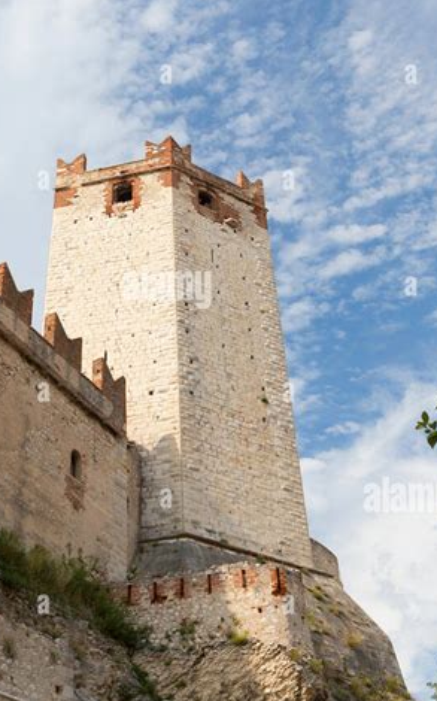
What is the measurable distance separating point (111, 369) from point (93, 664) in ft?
36.0

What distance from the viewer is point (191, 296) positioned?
2680 centimetres

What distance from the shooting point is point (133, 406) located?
81.1 ft

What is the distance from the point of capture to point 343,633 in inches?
918

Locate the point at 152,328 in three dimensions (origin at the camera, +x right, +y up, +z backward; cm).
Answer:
(-169, 56, -2588)

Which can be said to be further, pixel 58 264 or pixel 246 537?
pixel 58 264

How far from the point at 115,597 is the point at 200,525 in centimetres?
487

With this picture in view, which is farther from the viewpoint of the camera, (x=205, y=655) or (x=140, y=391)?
(x=140, y=391)

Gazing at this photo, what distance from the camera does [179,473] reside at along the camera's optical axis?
23.3 meters

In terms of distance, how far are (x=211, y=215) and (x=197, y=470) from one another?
8817 mm

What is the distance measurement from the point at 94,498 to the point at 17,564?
202 inches

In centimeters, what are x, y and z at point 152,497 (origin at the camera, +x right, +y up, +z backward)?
(-151, -336, -2309)

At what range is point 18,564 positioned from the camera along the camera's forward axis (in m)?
15.2

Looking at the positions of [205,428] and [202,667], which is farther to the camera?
[205,428]

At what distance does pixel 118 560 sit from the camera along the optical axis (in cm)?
2061

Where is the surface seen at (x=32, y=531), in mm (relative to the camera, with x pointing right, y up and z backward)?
(-3266, -3174, -17566)

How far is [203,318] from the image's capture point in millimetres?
26548

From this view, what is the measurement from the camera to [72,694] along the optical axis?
552 inches

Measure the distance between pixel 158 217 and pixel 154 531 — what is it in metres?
9.62

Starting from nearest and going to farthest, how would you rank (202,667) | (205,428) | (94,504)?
(202,667)
(94,504)
(205,428)

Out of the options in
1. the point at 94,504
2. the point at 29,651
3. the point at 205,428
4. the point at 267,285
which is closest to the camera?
the point at 29,651

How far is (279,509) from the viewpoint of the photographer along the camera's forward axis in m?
24.9

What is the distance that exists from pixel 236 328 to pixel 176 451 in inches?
188
